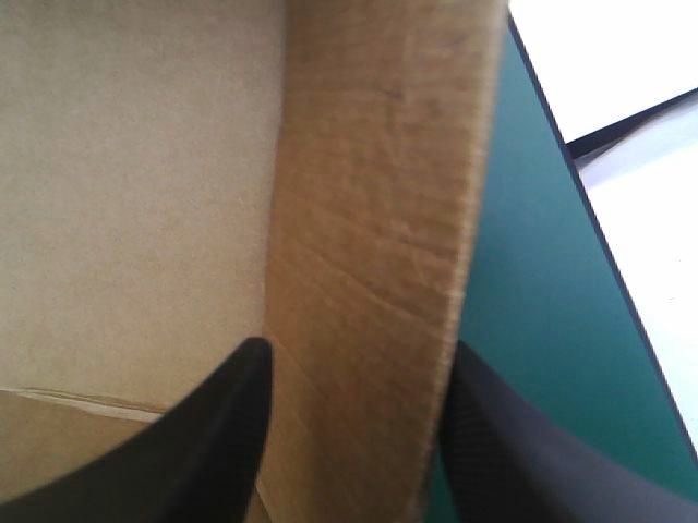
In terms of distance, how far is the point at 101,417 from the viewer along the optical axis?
0.755 feet

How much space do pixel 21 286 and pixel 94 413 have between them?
0.061m

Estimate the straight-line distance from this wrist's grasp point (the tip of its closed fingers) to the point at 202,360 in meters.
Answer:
0.117

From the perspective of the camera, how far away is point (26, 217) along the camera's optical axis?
0.699ft

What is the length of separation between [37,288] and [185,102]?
0.097 m

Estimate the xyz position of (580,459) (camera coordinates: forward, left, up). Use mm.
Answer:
(75, -32, -31)

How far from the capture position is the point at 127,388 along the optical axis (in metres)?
0.227

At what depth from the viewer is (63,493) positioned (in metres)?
0.064

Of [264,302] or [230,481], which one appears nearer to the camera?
[230,481]

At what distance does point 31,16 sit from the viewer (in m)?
0.203

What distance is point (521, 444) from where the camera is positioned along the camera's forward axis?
7.9 centimetres

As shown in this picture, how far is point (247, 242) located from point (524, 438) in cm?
14.6

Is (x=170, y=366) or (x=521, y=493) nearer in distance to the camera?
(x=521, y=493)

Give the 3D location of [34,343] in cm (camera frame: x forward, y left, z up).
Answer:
(22.6, 13.0, -4.5)

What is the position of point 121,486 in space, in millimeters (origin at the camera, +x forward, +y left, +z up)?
(66, 27, -30)

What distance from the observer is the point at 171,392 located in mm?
225

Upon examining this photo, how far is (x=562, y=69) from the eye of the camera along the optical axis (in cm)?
21.5

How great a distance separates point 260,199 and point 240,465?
0.405 ft

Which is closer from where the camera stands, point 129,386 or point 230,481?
point 230,481

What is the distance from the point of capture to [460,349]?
0.370 ft

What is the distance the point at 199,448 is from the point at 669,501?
0.060 metres

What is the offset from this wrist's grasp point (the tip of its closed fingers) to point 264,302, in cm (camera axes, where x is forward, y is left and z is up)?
(9.3, 3.5, 0.6)

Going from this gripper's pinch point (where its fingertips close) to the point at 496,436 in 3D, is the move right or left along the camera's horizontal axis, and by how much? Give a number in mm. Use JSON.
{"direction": "right", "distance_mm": 21}

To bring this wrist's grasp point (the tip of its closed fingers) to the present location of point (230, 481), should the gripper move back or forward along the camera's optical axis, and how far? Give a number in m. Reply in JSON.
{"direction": "back", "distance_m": 0.033}

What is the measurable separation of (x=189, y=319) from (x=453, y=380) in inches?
5.61
